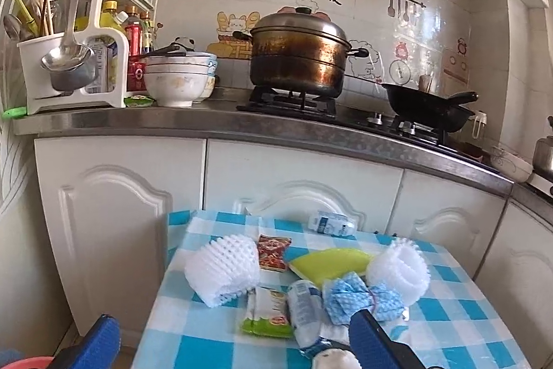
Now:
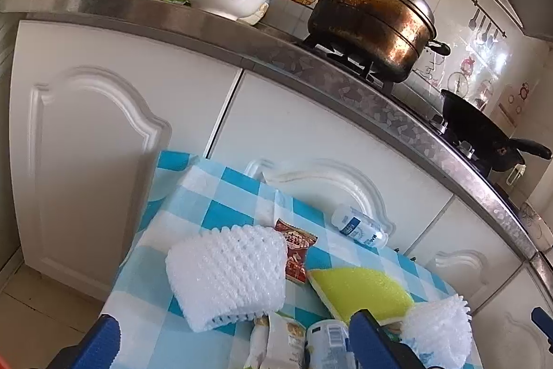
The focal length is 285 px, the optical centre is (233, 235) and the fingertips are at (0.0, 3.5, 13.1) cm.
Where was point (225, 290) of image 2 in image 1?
[218, 272]
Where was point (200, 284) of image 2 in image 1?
[204, 273]
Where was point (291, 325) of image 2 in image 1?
[274, 292]
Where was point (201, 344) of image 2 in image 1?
[215, 313]
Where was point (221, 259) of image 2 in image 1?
[212, 257]
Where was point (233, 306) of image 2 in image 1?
[226, 282]
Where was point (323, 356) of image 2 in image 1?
[294, 302]
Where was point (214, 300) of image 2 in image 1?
[213, 279]
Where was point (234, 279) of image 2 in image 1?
[222, 265]
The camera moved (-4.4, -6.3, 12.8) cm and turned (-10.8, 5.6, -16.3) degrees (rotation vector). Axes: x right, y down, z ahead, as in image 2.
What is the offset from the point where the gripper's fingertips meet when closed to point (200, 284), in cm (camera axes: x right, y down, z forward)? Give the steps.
Match in image 1: (204, 273)
Lens distortion: small
Corrected for the turn = (204, 273) rotated by (10.8, -5.6, 16.3) degrees = (174, 206)
Parallax in y = 206 - 284 = -78 px
Pixels from centre = 206 - 235 = -29 px
Depth = (focal length * move down - pixels from centre * move ahead) / parallax = (285 * (-6.3) - (-29) * 12.8) / (-78) = (-1795.5 - (-371.2)) / (-78) = -1424.3 / (-78) = 18.3 cm
Right of the camera = (x - centre x) * depth / focal length = (200 - 233) * 18.3 / 285 = -2.1 cm
Down from the camera = (y - centre y) * depth / focal length = (284 - 235) * 18.3 / 285 = 3.1 cm
Offset = (right, down, depth) - fingertips = (-2.1, 3.1, 18.3) - (0.0, 3.5, 13.1) = (-2.1, -0.4, 5.2) cm
Would closing now pinch that exact spot? no
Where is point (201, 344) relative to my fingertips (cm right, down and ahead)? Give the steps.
Match in image 1: (215, 313)
Lens distortion: small
Corrected for the turn = (215, 313) rotated by (10.8, -5.6, 16.3) degrees = (175, 247)
Parallax in y = 247 - 344 = -97 px
Pixels from centre = 247 - 235 = 12 px
Depth = (focal length * move down - pixels from centre * move ahead) / parallax = (285 * (-6.3) - 12 * 12.8) / (-97) = (-1795.5 - 153.6) / (-97) = -1949.1 / (-97) = 20.1 cm
Right of the camera: about -2.4 cm
Down from the camera: about 8.1 cm
Offset = (right, down, depth) - fingertips = (-2.4, 8.1, 20.1) - (0.0, 3.5, 13.1) = (-2.4, 4.6, 7.0) cm
Would closing now pinch that exact spot? no
